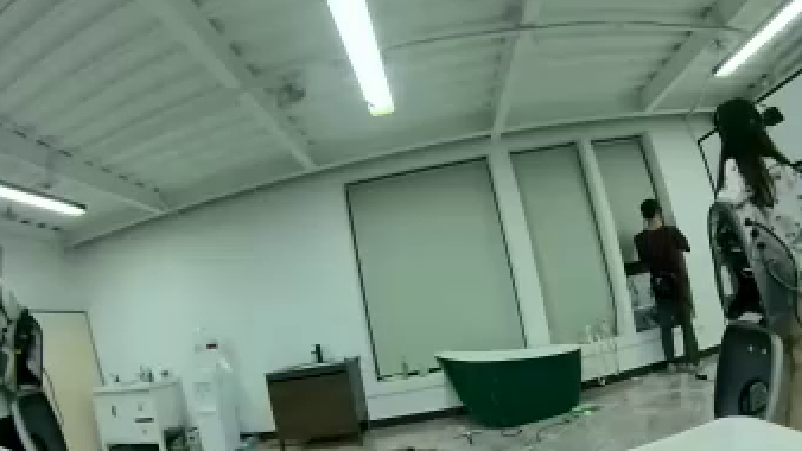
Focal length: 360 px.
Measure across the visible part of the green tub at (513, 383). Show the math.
Real span ≈ 125.7 cm
Opposite edges: (454, 391), (579, 383)
Span in pixels = √((579 - 454)² + (391 - 383)²) = 125 px
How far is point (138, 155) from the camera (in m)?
3.603
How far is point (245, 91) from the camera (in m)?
2.889
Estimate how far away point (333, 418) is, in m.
3.734
